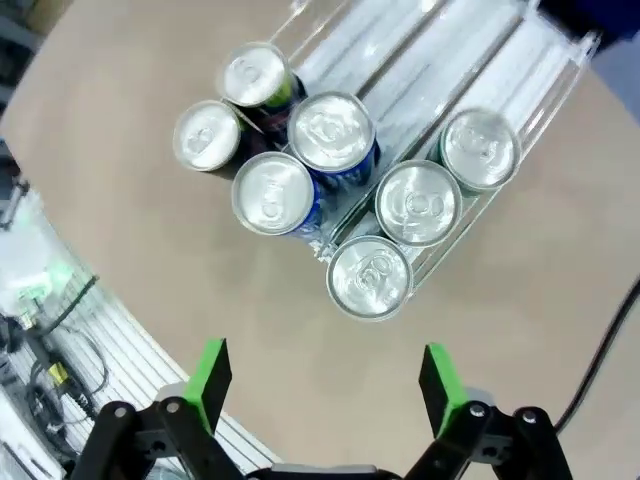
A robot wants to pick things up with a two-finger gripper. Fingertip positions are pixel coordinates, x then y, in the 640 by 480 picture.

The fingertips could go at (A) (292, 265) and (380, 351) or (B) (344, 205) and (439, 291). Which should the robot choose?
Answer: B

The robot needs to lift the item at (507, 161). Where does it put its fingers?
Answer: [[412, 151], [442, 254]]

